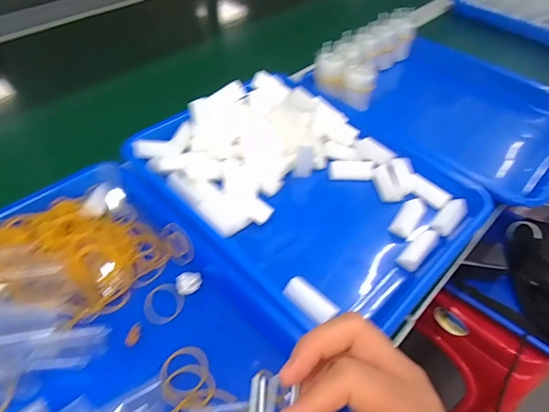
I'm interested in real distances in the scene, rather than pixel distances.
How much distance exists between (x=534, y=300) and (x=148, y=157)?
25.29 inches

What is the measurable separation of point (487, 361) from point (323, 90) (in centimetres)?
51.2

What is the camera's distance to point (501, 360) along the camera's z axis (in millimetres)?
611

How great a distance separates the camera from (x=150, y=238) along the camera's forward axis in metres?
0.360

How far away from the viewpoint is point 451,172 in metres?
0.419

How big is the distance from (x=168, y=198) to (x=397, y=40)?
437 mm

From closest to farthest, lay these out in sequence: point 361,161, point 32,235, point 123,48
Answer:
1. point 32,235
2. point 361,161
3. point 123,48

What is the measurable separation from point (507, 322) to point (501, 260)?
10.2 cm

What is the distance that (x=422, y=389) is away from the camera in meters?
0.192

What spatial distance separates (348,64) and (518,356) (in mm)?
514

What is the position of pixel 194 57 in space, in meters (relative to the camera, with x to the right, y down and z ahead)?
(-0.491, -0.913, 2.344)

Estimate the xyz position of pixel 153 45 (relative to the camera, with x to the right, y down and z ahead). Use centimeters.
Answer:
(-77.4, -102.6, 243.6)

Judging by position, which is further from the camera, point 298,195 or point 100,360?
point 298,195

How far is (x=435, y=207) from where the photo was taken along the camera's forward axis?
1.327ft

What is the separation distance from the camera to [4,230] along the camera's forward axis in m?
0.334

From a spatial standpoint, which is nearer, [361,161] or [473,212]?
[473,212]

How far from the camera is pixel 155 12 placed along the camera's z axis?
2.170 meters

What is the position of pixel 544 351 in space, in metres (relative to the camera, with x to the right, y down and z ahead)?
(0.402, 0.217, 0.568)

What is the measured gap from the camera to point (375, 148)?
43.8cm

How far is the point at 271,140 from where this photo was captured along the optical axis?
1.406 feet

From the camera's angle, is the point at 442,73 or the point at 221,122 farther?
the point at 442,73

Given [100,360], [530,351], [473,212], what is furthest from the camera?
[530,351]

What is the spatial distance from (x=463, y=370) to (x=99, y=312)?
2.066 ft
